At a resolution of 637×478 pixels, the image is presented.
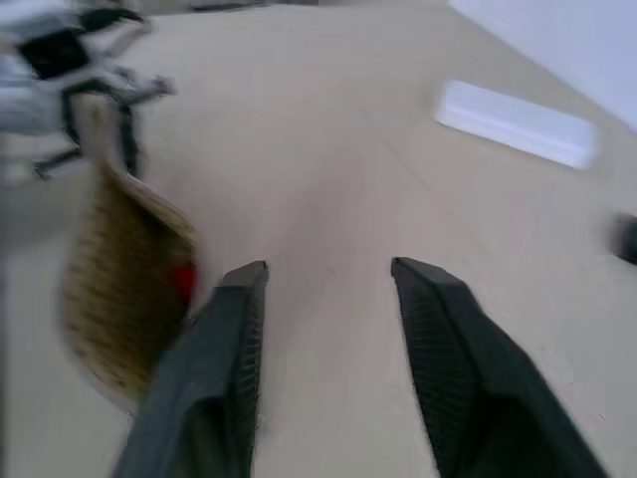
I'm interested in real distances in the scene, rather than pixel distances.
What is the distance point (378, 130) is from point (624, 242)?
286 mm

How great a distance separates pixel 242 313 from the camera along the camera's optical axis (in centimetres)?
6.9

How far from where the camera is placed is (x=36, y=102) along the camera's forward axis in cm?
29.0

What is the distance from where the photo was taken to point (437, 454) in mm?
72

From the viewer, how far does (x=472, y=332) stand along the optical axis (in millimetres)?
66

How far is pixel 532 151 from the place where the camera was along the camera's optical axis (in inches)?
18.85

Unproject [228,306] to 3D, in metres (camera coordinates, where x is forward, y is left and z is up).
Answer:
(0.071, 0.015, -0.012)

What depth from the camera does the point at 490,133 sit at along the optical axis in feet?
1.608

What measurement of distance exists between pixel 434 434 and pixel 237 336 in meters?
0.041

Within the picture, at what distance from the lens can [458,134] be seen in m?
0.496

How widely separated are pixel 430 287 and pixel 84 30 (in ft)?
1.018

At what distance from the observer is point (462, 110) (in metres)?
0.487

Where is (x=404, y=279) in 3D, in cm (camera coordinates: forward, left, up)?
(9.3, -2.2, -1.0)

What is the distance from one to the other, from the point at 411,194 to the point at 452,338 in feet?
1.206

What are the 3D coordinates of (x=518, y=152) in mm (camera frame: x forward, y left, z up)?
(483, -254, 106)

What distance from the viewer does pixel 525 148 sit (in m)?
0.482

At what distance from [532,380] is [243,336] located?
0.151ft
